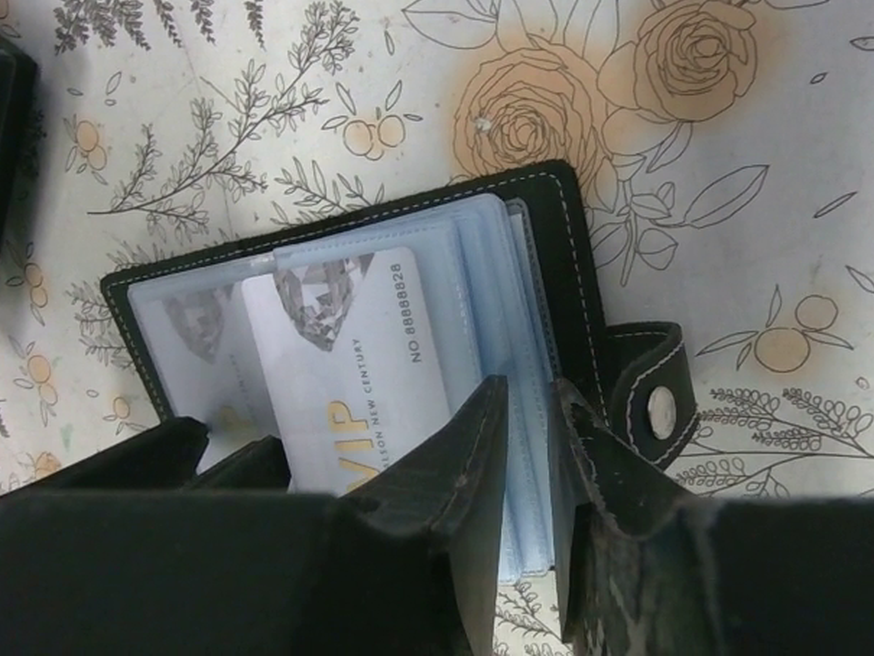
In the gripper's forward direction, the gap from the tips to the white credit card located at column 338, row 320 measures 0.021 m.
To bring the tool in line with the white credit card located at column 338, row 320, nudge it left.
The along-axis distance from the fingertips to the card holder located at column 491, row 233 works out to 0.028 m.
